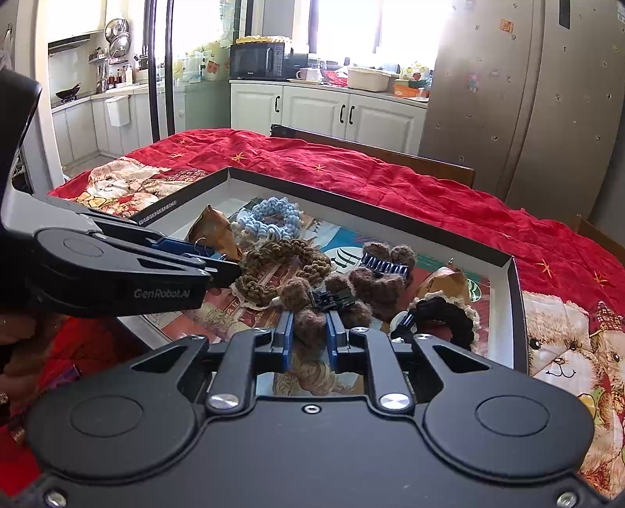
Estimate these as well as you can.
Input: Between the point at x=288, y=29 and the point at x=247, y=443, which is nearer the lens?
Output: The point at x=247, y=443.
Input: What's the depth of the point at x=345, y=57 in this frame?
Output: 5.8 feet.
Input: How distant is the point at x=345, y=57 from the point at x=333, y=54?
Output: 0.4 feet.
Input: What's the straight distance from the point at x=247, y=443 over to the point at x=503, y=253?
Output: 0.9 feet.
